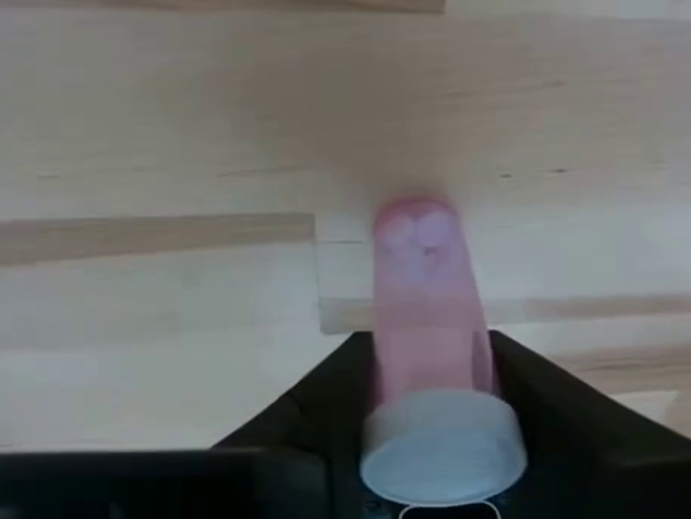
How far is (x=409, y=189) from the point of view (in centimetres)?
11.7

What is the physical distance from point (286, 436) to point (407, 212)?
0.067m

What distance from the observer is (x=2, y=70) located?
0.097 meters

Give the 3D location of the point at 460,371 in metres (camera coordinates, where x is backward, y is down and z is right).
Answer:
(-0.080, 0.019, 0.019)

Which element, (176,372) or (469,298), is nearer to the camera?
(469,298)

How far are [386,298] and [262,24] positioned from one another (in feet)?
0.188

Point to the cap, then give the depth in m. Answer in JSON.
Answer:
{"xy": [443, 450], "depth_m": 0.071}

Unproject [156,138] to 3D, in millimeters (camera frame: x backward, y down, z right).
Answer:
(-106, -25, -40)

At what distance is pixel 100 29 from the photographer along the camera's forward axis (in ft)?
0.306

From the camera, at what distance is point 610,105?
0.349 feet

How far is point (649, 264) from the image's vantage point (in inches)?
5.43

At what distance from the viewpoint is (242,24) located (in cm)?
9.4

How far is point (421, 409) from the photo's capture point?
7.2 centimetres

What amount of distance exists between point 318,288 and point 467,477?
0.072 m

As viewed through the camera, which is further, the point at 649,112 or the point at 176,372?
the point at 176,372

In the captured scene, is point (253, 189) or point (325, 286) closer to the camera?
point (253, 189)

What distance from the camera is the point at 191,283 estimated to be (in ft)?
0.433

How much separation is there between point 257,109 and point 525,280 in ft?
0.284
